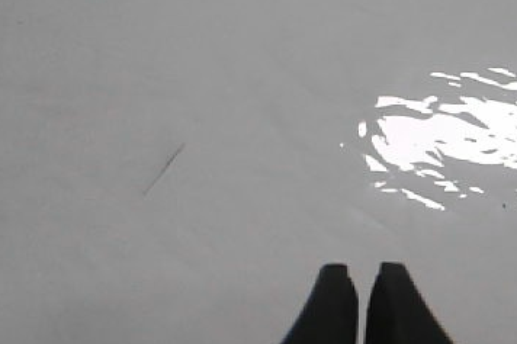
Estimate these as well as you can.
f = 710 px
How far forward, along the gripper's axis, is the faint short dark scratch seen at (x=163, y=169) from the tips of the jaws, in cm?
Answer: 8.2 cm.
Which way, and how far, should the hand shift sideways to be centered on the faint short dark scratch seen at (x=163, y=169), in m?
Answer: Left: 0.054 m.
